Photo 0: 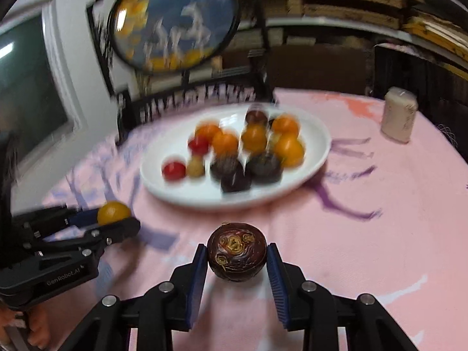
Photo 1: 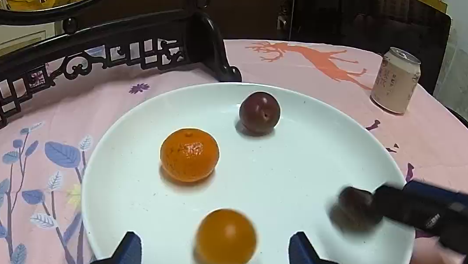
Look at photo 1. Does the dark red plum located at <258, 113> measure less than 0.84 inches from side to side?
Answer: nope
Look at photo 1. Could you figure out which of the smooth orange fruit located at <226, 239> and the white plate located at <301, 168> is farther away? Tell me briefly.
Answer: The white plate is the farther one.
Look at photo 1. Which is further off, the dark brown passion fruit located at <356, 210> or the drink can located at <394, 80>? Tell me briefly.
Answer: The drink can lies farther out.
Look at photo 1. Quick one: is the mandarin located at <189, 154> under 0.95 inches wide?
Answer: nope
